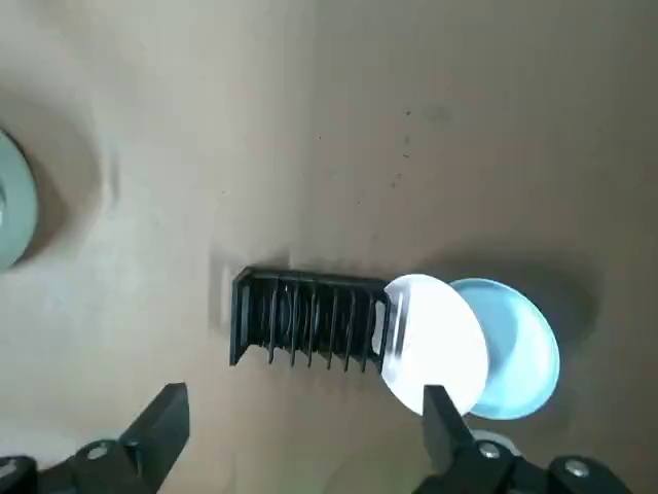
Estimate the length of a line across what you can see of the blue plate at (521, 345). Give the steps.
Real span ≈ 17.4 cm
Edges: (499, 282), (520, 417)
Span in pixels = √((520 - 499)² + (417 - 282)²) = 137 px
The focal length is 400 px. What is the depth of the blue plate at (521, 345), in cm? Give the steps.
Depth = focal length · real span / span in pixels = 400 · 17.4 / 137 = 50.8 cm
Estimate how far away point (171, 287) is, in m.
0.594
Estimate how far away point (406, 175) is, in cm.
55.0
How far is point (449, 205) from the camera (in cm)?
55.7
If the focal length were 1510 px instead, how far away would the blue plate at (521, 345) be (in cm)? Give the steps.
Depth = focal length · real span / span in pixels = 1510 · 17.4 / 137 = 191.8 cm
